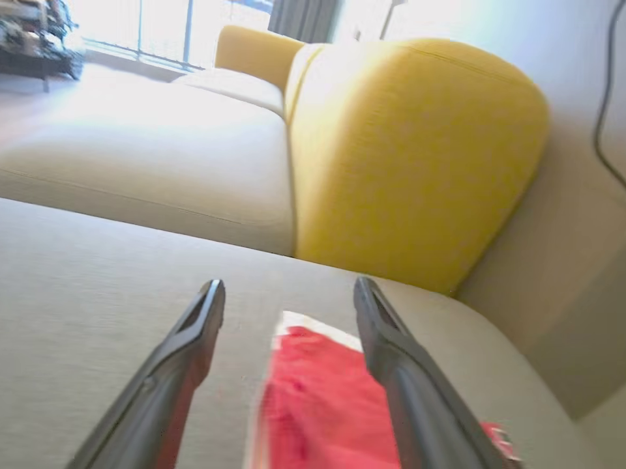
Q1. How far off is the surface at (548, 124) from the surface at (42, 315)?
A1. The surface at (548, 124) lies at a distance from the surface at (42, 315) of about 0.601 meters.

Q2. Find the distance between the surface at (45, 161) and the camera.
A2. The camera depth at the surface at (45, 161) is 0.504 meters.

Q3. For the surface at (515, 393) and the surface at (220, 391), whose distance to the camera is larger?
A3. Seen from the camera, of the surface at (515, 393) and the surface at (220, 391) the further one is the surface at (515, 393).

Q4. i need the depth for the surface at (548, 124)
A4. Measured from the camera, the surface at (548, 124) is 0.451 meters away.

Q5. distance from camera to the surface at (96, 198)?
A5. The surface at (96, 198) has a depth from the camera of 0.508 meters.

